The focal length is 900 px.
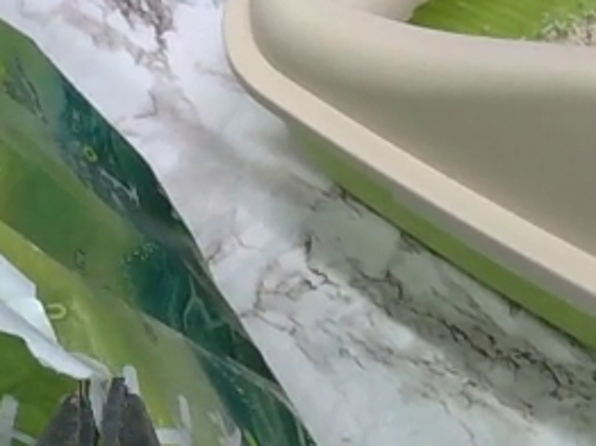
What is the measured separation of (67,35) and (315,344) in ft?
0.845

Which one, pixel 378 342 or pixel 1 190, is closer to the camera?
pixel 1 190

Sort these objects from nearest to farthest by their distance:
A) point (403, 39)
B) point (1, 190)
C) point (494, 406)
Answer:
point (1, 190), point (403, 39), point (494, 406)

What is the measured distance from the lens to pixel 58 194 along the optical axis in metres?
0.176

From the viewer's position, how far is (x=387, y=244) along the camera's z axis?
405 mm

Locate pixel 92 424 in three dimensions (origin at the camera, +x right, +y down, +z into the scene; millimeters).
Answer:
(-29, 29, 124)

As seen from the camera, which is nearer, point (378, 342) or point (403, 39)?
point (403, 39)

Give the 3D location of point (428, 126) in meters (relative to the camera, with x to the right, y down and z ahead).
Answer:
(0.042, -0.031, 0.310)

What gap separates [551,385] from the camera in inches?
14.09

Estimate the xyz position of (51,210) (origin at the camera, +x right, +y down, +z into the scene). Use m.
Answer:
(-0.049, -0.003, 0.173)

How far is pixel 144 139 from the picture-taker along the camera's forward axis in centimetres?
46.2

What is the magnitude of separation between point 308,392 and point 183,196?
0.123 meters

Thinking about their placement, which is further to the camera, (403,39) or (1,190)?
(403,39)

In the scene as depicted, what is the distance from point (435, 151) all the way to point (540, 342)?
0.102 meters

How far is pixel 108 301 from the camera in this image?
161 millimetres

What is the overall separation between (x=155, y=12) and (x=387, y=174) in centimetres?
25.0

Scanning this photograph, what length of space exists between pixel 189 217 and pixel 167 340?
0.822 ft

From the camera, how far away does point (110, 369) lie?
5.77 inches

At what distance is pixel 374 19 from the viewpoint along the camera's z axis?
1.078 feet

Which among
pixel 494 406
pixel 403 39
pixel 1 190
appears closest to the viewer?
pixel 1 190

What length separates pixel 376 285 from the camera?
15.47 inches

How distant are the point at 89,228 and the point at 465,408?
21.6 cm

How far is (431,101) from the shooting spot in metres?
0.304
